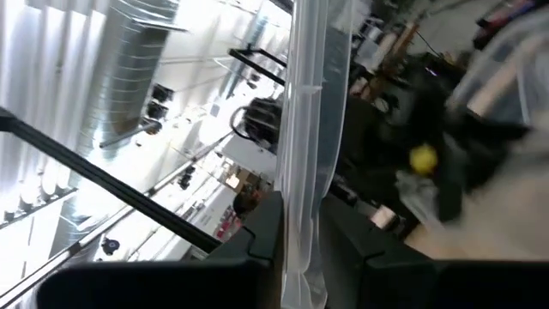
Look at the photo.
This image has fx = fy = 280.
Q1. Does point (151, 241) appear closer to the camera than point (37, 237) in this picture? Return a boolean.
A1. False

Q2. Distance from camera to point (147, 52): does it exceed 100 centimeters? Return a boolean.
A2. True

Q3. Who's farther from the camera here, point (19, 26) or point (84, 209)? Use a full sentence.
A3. Between point (84, 209) and point (19, 26), the one that lies farther from the camera is point (84, 209).

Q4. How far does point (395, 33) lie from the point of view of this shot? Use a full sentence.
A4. Point (395, 33) appears at a camera distance of 194 centimeters.

